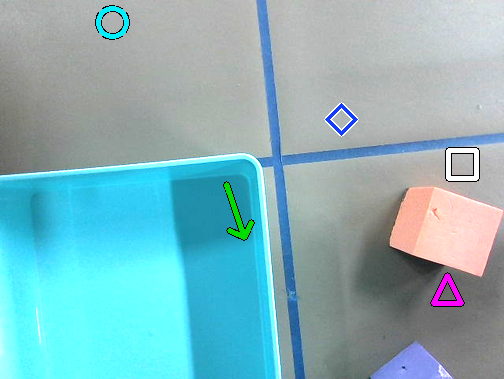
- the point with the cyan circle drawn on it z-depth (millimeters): 365
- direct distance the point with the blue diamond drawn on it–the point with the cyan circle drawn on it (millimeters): 248
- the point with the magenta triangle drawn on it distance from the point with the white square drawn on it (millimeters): 127
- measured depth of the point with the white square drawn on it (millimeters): 368
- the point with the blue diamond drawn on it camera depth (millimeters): 367
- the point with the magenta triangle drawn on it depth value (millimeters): 369
